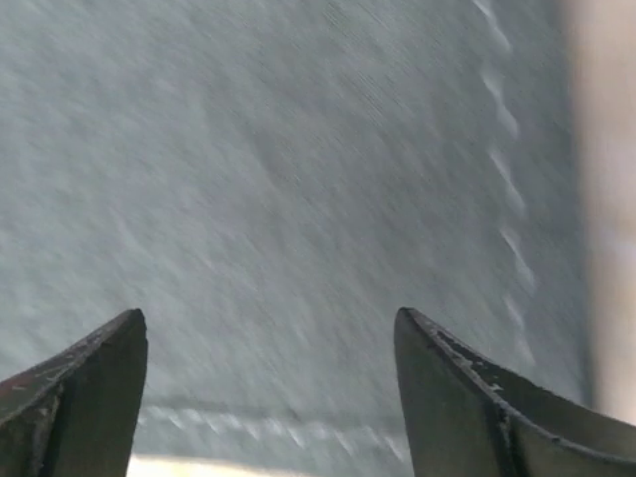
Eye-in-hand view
Q1. Depth estimate for the spot at pixel x=512, y=169, please.
1: 11.6 in
2: 6.9 in
3: 19.3 in
A1. 2

Q2. Depth estimate for the spot at pixel x=289, y=249, please.
1: 13.2 in
2: 5.7 in
3: 8.7 in
A2. 3

Q3. Depth estimate for the spot at pixel x=54, y=434, please.
1: 1.3 in
2: 3.3 in
3: 2.1 in
4: 5.1 in
A3. 2

Q4. Depth estimate for the spot at pixel x=460, y=356, please.
1: 2.9 in
2: 1.9 in
3: 6.8 in
4: 4.4 in
A4. 4

